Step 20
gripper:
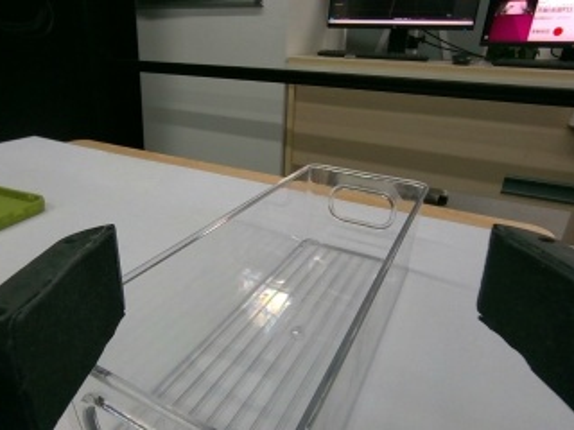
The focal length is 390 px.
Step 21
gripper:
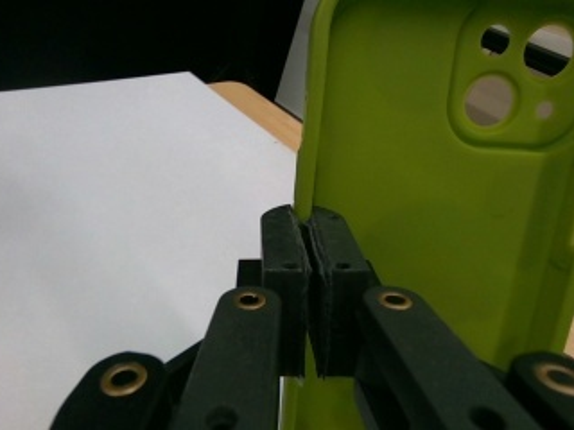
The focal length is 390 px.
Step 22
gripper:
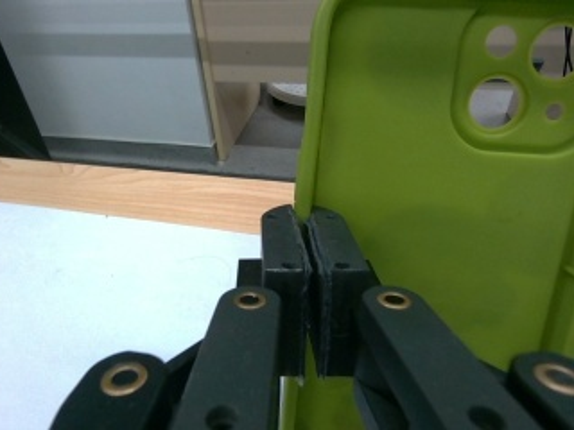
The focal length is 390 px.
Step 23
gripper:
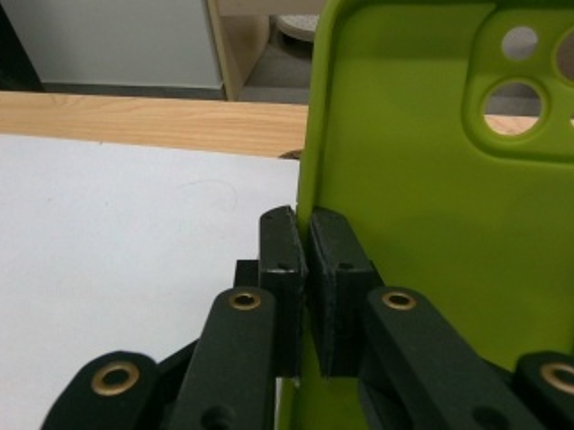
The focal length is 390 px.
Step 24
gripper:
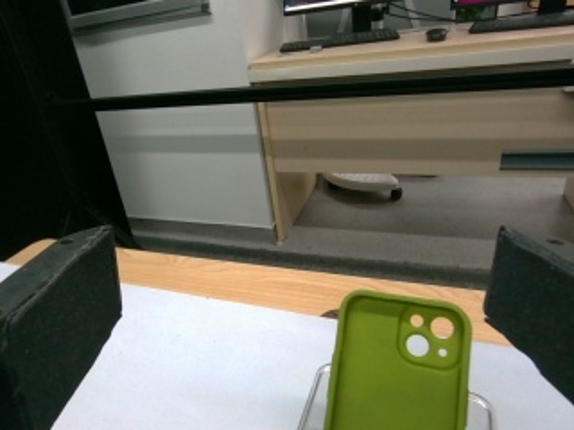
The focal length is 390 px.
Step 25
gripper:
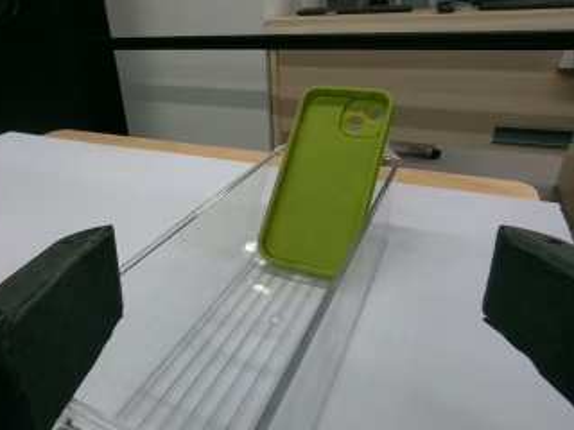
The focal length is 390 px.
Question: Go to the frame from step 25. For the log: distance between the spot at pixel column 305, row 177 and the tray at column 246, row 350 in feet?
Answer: 0.5 feet

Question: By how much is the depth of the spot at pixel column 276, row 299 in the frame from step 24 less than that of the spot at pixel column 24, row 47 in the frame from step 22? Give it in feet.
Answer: 2.9 feet

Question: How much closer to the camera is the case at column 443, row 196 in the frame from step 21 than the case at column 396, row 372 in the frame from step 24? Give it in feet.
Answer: 0.4 feet

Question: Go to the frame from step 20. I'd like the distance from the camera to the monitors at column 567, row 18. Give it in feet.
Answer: 4.5 feet

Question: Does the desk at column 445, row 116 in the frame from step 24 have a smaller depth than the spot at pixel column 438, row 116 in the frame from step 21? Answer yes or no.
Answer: no

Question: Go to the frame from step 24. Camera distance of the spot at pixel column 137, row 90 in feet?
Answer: 4.9 feet

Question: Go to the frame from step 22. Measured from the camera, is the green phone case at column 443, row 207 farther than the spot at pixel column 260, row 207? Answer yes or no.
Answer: no

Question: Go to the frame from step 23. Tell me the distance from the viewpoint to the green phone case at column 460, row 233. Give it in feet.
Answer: 0.3 feet

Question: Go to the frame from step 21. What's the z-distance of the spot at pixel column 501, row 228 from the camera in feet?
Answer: 0.4 feet

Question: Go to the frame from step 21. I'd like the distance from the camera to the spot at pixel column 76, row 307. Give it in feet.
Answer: 0.8 feet

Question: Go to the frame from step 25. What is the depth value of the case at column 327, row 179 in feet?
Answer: 1.0 feet

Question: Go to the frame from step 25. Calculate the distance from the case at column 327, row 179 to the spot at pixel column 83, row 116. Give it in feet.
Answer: 5.0 feet

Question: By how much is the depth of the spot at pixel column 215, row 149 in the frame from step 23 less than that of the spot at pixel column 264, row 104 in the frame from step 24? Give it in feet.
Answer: 3.6 feet

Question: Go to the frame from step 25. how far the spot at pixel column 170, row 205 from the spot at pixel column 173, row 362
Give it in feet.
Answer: 0.7 feet

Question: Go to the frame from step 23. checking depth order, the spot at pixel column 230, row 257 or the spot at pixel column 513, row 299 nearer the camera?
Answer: the spot at pixel column 513, row 299

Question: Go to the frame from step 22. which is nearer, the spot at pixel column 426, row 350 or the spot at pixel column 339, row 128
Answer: the spot at pixel column 426, row 350

